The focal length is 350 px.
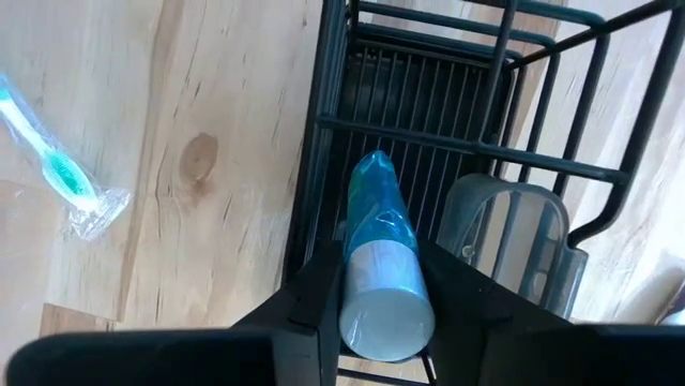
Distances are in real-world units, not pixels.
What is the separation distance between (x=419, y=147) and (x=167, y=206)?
130mm

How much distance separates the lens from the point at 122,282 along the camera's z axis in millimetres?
186

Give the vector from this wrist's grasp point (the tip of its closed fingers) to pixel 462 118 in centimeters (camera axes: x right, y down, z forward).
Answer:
(4.2, -5.3, 5.3)

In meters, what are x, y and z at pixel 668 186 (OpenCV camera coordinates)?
(0.160, -0.003, 0.172)

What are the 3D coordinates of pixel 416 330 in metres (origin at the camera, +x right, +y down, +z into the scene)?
(0.014, 0.030, 0.074)

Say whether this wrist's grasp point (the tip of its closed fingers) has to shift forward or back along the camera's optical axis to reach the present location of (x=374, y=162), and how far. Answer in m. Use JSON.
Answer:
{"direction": "forward", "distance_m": 0.031}

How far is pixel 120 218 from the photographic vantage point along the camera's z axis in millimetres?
179

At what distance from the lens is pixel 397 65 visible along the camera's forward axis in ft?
0.520

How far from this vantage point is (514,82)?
161mm

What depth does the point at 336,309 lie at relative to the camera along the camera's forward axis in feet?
0.251

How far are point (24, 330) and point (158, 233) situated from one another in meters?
0.100

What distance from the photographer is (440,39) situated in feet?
0.507

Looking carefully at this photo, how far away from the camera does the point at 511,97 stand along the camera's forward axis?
161 mm

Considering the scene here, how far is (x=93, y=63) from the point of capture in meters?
0.163

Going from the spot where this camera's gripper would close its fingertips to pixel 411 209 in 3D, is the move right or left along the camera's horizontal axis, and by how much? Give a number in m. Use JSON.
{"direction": "right", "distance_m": 0.020}

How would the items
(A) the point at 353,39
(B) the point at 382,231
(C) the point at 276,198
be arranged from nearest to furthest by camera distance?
(B) the point at 382,231
(A) the point at 353,39
(C) the point at 276,198

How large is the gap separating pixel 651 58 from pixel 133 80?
24.5 cm

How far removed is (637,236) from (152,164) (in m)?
0.250

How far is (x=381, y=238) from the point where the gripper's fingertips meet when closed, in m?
0.024

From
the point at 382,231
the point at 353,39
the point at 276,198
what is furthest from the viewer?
the point at 276,198

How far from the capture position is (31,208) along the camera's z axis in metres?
0.178

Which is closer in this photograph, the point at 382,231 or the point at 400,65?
the point at 382,231

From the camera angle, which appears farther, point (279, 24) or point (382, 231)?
point (279, 24)

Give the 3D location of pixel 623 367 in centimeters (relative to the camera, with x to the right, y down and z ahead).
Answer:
(2.9, 1.8, 3.6)

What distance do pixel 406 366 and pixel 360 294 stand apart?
0.484ft

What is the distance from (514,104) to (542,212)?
0.086 meters
